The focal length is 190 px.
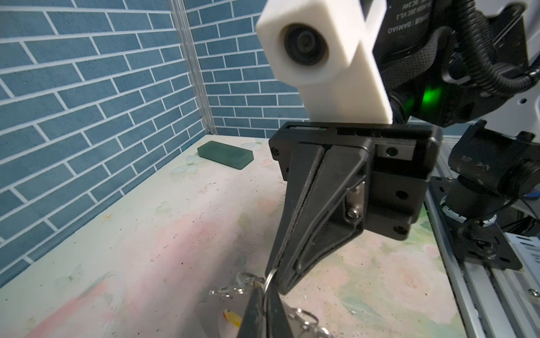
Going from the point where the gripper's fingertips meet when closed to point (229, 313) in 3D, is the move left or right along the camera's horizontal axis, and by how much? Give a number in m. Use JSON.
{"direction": "left", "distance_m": 0.045}

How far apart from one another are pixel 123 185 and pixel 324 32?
0.64 meters

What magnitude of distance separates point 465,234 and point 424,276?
0.338 feet

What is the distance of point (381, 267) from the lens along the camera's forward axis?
0.29 m

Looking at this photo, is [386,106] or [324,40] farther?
[386,106]

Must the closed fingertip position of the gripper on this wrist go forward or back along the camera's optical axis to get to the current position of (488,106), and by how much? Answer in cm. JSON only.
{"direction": "forward", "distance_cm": 4.0}

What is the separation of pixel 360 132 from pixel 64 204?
0.61m

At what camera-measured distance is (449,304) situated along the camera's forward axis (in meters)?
0.25

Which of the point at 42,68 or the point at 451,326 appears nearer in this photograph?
the point at 451,326

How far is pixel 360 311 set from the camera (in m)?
0.25

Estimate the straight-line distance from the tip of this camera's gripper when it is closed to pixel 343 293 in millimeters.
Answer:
230

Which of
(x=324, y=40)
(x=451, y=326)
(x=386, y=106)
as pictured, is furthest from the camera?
(x=451, y=326)

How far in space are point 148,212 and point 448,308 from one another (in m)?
0.56

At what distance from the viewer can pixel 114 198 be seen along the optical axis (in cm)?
52.6

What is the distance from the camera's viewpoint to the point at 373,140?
0.10 meters

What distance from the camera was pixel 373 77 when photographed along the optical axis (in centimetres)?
8.6

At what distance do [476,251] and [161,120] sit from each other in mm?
792

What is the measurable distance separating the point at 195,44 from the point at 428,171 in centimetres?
78.8

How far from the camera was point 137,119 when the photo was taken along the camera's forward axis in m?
0.55

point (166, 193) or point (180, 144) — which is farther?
point (180, 144)

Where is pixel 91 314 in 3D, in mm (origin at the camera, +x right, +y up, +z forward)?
(-265, -186, 291)

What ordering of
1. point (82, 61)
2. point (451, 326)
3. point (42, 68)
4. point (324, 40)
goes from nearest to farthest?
point (324, 40), point (451, 326), point (42, 68), point (82, 61)

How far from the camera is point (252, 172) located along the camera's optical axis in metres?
0.53

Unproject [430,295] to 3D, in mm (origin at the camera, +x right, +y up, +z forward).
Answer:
(228, -138, 256)

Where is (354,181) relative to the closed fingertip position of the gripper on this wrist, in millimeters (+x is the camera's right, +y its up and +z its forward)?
(48, 52, 2)

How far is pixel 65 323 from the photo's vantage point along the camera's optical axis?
11.23 inches

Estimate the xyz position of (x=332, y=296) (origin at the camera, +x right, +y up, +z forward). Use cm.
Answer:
(9.9, -14.7, 26.9)
